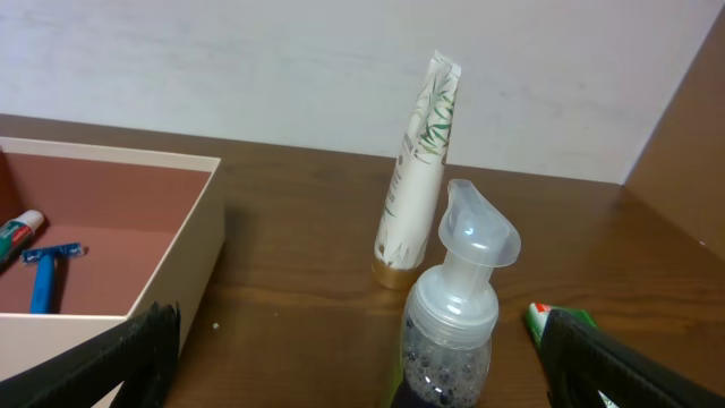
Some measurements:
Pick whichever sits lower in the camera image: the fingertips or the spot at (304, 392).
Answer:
the spot at (304, 392)
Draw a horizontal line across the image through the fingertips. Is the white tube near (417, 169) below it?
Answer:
no
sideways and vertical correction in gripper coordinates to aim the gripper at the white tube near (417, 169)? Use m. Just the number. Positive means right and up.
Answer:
(0.044, -0.025)
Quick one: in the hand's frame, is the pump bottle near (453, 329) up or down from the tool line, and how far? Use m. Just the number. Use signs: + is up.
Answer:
-0.049
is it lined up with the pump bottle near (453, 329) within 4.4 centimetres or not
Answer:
no
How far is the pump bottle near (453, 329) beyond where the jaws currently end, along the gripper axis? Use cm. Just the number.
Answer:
5.5
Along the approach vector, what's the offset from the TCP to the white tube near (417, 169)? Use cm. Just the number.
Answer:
20.2
